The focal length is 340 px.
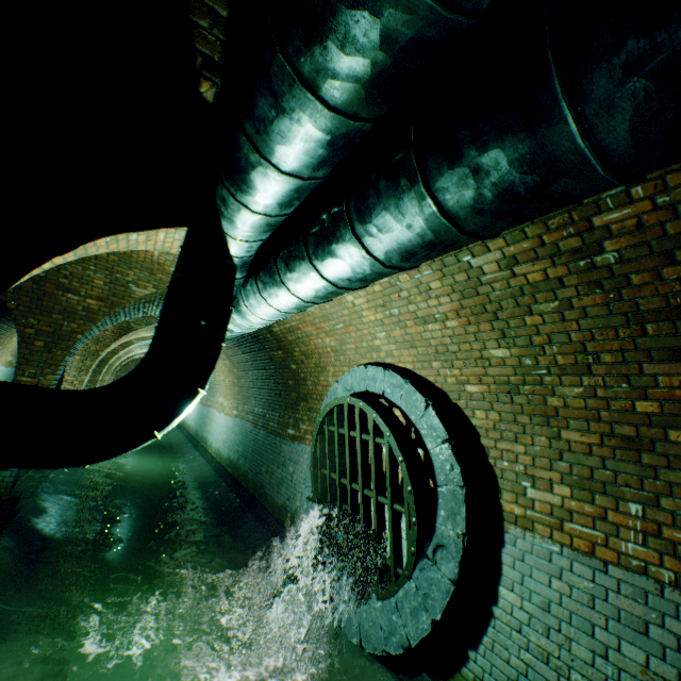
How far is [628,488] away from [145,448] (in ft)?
57.9

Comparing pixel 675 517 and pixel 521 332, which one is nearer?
pixel 675 517

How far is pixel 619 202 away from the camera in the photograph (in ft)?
6.73

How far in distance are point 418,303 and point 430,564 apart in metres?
2.72

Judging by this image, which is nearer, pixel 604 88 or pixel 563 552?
pixel 604 88

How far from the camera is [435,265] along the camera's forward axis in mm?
3271

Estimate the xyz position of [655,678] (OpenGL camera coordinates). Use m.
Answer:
(2.04, -2.18, -2.20)

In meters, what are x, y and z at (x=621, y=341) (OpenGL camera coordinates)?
(2.03, 0.00, -2.46)

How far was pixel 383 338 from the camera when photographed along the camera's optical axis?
462 cm

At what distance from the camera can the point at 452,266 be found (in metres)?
3.16

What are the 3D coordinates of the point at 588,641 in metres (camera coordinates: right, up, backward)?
(1.84, -2.23, -2.52)

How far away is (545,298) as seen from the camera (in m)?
2.75

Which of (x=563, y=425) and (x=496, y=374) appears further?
(x=496, y=374)

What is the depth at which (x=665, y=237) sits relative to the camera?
2.02 meters

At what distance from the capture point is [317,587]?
4.96 m

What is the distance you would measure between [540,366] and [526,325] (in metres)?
0.39

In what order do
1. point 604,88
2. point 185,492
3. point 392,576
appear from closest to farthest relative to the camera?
point 604,88
point 392,576
point 185,492

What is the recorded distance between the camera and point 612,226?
2160 mm

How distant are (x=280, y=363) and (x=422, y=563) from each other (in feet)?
17.7

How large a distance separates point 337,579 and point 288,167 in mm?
5082

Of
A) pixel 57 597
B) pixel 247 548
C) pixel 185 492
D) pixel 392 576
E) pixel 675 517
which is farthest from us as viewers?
pixel 185 492

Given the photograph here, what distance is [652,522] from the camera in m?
2.37

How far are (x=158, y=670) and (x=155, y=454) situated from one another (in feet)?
41.3
